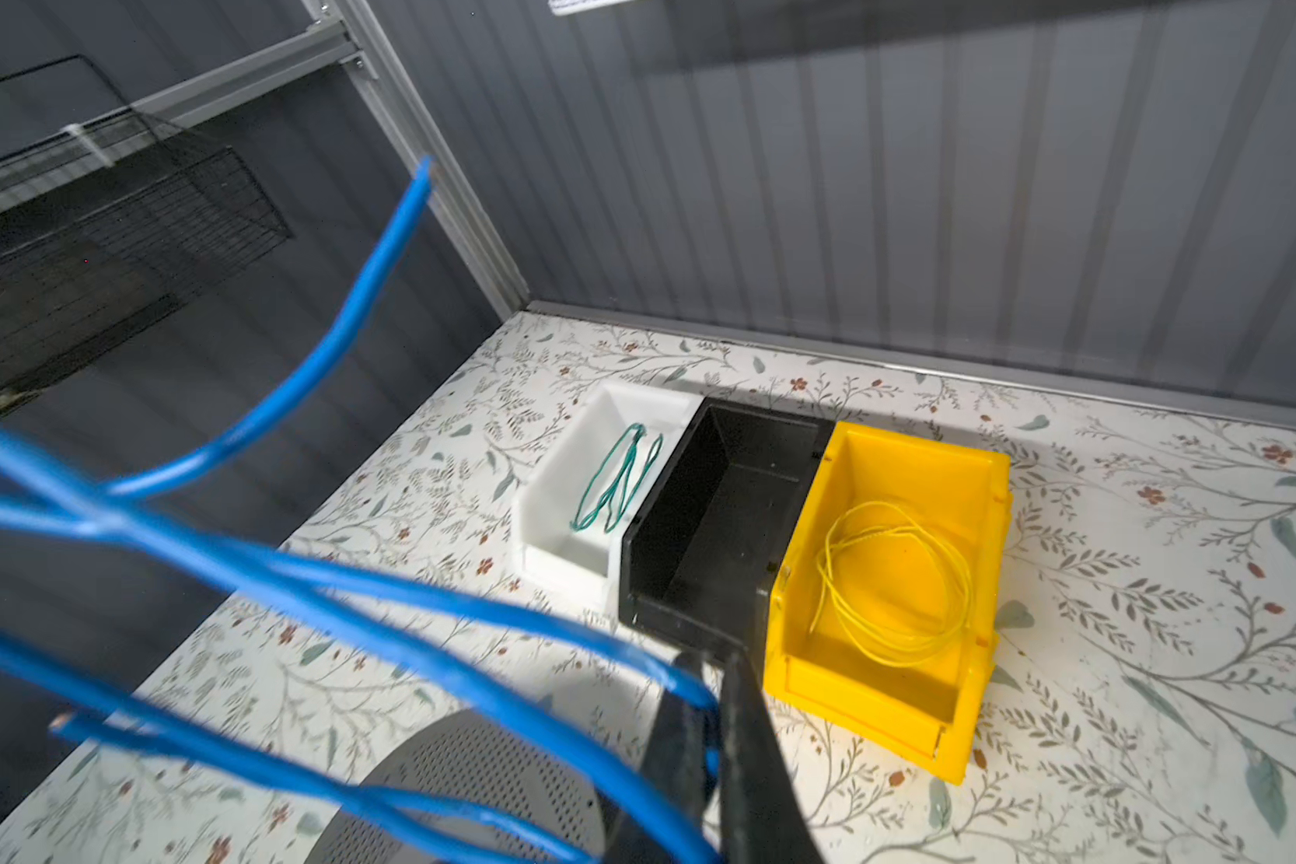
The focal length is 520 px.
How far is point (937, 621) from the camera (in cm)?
36.4
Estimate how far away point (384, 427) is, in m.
0.741
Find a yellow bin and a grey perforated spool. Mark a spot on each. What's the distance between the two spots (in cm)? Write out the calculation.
Yellow bin: at (911, 706), depth ≈ 29.9 cm
Grey perforated spool: at (460, 758), depth ≈ 32.5 cm
Offset in the image plane ≈ 27.4 cm
Depth offset = 32.5 − 29.9 = 2.6 cm
Distance = √(offset in the image plane² + depth offset²) = √(27.4² + 2.6²) = 27.5 cm
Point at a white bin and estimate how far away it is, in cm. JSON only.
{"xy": [553, 561], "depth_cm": 43.4}
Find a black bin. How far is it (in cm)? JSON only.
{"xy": [709, 531], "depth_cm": 46.1}
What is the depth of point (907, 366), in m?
0.537
